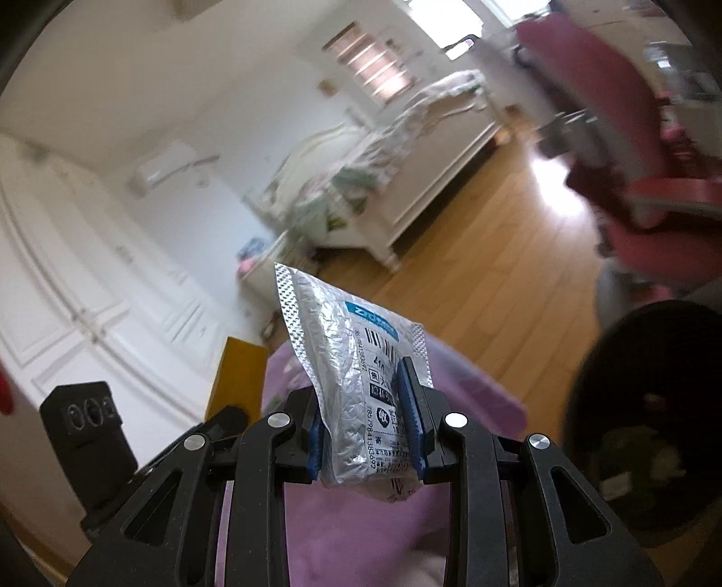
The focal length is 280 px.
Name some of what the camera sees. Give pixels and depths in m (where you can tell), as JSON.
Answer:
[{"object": "printed barcode label", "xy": [381, 380], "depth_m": 0.110}, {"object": "table", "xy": [474, 398]}]

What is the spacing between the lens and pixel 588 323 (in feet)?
2.237

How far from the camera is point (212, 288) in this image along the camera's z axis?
260.4cm

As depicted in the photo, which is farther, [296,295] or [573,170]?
[573,170]

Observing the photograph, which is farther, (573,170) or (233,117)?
(233,117)

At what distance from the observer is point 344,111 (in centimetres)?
349.0

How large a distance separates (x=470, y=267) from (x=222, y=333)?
1.720 metres

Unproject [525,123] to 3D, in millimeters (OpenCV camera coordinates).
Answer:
(1641, -1790, 2030)

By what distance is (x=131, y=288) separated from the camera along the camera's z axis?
1.139m

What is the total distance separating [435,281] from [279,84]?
3780 mm

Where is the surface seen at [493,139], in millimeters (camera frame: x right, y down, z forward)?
(1242, -1521, 2096)

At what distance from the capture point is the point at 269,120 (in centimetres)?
314.7

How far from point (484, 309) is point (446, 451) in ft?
3.682

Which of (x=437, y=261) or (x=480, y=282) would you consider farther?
(x=437, y=261)

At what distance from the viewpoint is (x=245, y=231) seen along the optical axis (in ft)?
10.318

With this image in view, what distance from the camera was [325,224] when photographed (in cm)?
233.2

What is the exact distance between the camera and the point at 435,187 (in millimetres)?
1857

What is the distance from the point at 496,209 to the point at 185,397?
188.4 centimetres
